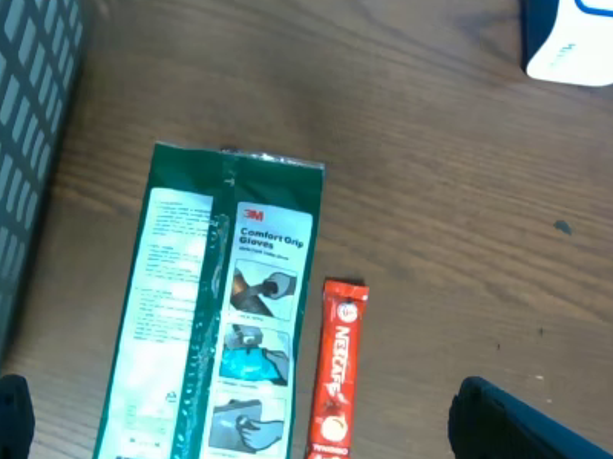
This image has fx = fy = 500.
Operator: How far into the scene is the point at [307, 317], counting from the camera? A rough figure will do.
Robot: about 38 cm
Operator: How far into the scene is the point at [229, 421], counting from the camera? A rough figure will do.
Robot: about 34 cm
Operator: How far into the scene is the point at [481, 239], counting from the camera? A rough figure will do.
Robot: about 43 cm
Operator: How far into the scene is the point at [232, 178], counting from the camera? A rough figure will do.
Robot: about 39 cm
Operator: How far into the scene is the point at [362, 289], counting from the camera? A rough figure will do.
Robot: about 39 cm
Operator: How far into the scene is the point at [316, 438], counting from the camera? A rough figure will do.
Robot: about 36 cm
